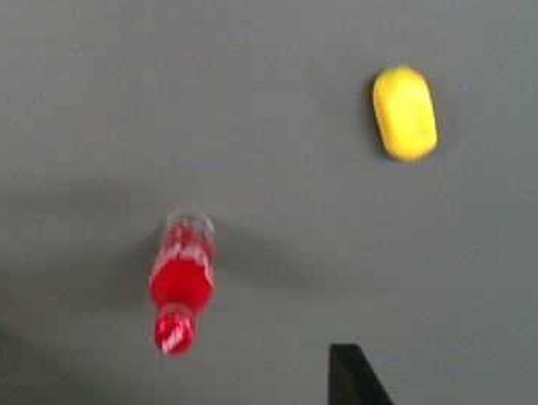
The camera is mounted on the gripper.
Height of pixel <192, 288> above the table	13 centimetres
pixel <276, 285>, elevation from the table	0 centimetres
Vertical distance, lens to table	55 centimetres
